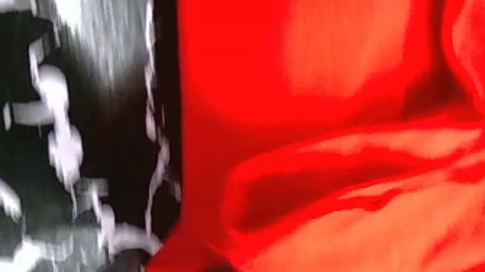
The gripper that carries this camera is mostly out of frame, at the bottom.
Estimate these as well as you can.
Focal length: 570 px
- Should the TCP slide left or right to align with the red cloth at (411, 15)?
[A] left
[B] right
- [B]
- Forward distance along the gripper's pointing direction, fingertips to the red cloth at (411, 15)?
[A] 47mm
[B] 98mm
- [A]
